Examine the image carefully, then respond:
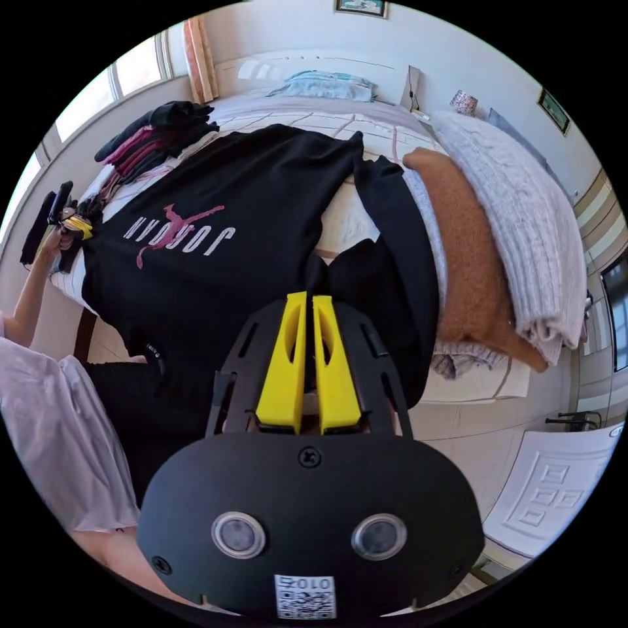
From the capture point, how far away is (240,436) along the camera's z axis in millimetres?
48

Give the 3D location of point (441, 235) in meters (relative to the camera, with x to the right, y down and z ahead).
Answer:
(0.142, -0.095, 0.163)

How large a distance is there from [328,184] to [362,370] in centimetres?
31.9

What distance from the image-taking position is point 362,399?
65mm

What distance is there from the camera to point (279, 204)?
26.0cm

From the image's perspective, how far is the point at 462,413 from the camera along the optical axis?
2.371 ft

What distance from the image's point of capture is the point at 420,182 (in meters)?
0.22

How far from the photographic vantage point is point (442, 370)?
0.19 m

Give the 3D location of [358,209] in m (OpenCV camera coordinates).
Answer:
(0.073, -0.184, 0.270)

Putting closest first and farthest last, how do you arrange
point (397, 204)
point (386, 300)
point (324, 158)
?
point (386, 300)
point (397, 204)
point (324, 158)

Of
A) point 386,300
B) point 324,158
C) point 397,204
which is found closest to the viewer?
point 386,300

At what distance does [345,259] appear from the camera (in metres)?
0.18

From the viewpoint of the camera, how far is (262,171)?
0.29 metres

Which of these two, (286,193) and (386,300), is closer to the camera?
(386,300)

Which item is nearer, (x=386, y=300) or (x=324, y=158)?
(x=386, y=300)

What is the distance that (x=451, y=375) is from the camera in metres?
0.18

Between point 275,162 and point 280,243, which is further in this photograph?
point 275,162

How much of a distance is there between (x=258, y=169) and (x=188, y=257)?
0.24 m

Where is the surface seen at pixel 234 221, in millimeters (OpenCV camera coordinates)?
(-130, -157, 252)

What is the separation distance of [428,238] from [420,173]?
0.385 feet

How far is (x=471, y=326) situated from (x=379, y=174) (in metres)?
0.34

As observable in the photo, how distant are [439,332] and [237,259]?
0.850 feet

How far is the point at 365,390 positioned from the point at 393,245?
20.0 cm
